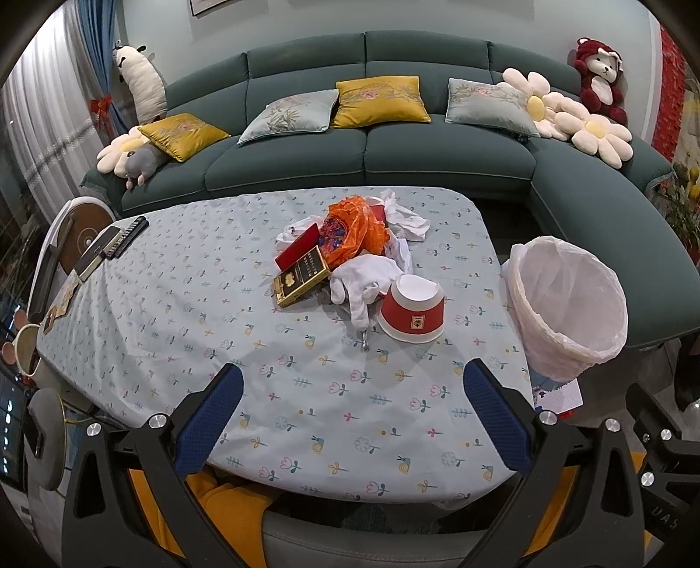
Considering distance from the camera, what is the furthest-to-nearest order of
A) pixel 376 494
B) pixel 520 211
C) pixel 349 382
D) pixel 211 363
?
pixel 520 211 > pixel 211 363 > pixel 349 382 > pixel 376 494

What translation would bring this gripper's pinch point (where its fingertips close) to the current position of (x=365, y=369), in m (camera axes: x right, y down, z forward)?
(0.019, 0.071, 0.188)

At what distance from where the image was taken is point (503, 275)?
0.39 m

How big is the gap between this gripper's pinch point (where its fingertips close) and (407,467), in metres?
0.20

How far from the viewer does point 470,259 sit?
0.42m

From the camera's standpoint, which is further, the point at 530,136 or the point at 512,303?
the point at 530,136

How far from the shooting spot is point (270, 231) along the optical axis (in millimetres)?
526

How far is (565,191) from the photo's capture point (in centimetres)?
65.4

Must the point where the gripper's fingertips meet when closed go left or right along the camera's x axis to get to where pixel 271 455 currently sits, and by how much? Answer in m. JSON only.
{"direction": "left", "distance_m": 0.091}

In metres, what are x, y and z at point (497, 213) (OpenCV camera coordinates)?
(0.742, -0.358, 1.186)

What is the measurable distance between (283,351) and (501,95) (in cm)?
134.3

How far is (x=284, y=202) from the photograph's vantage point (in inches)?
23.52

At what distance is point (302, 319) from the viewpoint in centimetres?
37.8

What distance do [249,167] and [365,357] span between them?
37.77 inches

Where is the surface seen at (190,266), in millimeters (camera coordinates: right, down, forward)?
(-329, -36, 484)

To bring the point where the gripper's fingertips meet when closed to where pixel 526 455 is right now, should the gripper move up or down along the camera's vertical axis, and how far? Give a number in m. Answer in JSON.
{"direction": "down", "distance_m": 0.017}

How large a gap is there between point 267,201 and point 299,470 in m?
0.57

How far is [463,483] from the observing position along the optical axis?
212 millimetres

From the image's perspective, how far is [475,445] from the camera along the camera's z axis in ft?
0.78

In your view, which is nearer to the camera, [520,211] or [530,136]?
[530,136]

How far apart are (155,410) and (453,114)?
4.500 feet

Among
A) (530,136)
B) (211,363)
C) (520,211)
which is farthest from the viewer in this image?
(520,211)

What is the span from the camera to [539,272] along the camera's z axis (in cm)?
44.1

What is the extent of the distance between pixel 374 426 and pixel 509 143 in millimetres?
1129

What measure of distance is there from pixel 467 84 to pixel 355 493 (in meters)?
1.53

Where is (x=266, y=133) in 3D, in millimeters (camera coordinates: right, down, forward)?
(-372, -661, 1016)

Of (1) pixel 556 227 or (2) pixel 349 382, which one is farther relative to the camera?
(1) pixel 556 227
